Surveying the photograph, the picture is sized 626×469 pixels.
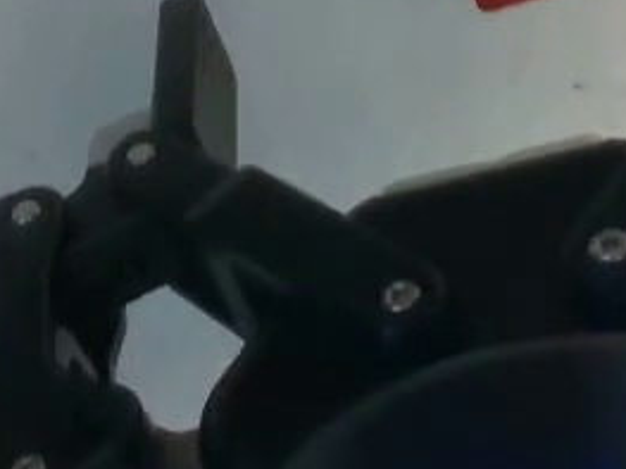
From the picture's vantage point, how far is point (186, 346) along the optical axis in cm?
45.5

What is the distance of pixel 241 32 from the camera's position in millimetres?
366

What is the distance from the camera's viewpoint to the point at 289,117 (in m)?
0.39

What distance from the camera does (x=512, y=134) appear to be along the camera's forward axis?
39.8cm

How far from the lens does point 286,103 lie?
0.39 m

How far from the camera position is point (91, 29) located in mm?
363

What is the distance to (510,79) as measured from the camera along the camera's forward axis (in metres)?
0.38

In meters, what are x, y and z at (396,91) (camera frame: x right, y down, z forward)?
(0.022, -0.038, 0.384)

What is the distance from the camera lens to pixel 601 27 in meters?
0.37

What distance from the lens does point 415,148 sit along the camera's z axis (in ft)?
1.31
